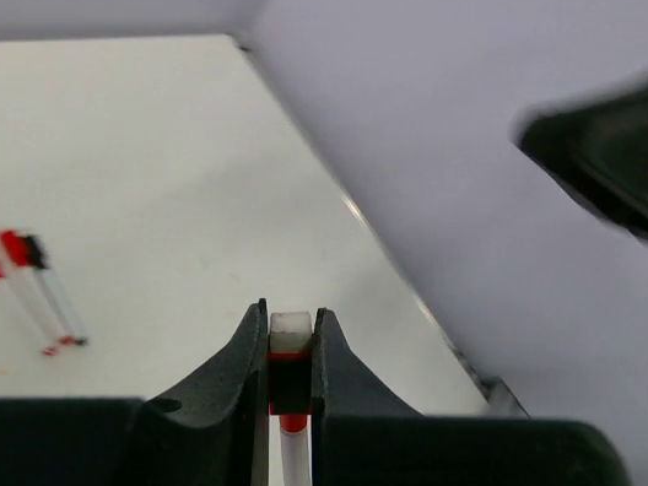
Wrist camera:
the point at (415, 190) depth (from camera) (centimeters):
75.0
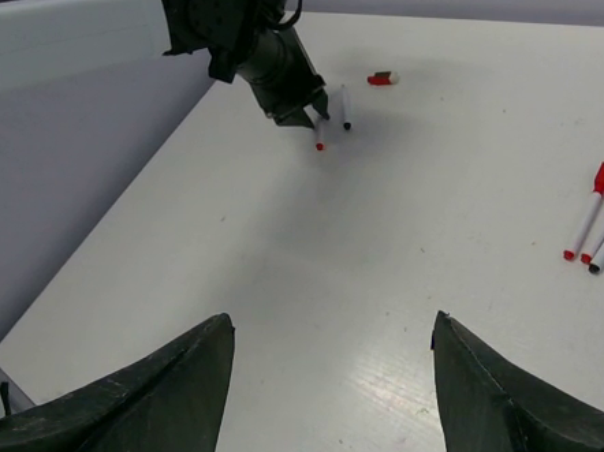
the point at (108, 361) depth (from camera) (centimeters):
64.7
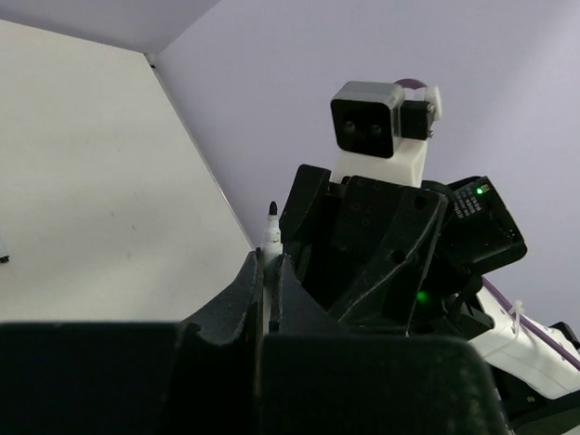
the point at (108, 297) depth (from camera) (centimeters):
44.6
